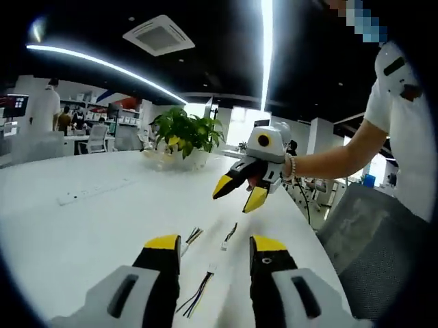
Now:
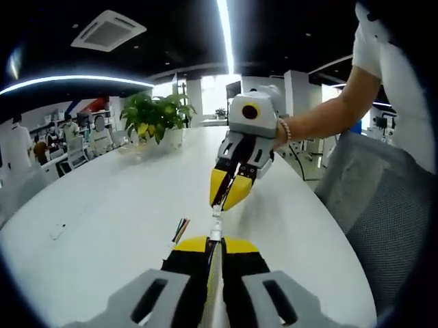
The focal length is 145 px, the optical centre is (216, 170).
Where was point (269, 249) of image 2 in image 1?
hidden
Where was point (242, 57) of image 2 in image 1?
[275, 96]
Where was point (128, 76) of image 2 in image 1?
[165, 85]
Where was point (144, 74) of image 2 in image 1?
[180, 89]
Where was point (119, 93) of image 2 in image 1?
[153, 100]
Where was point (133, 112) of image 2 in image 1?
[168, 122]
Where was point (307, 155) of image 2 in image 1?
[316, 205]
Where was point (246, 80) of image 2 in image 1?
[274, 120]
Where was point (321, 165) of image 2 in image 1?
[327, 217]
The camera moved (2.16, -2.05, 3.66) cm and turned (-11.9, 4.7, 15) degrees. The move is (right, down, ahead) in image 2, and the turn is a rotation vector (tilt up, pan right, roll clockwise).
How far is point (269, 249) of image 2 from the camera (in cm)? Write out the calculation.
Same point in image 1: hidden, so can't triangulate
Depth by eye ≈ 17.3 cm
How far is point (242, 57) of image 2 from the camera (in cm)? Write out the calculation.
Same point in image 1: (275, 96)
Lens distortion: too large to triangulate
Depth by eye ≈ 340.2 cm
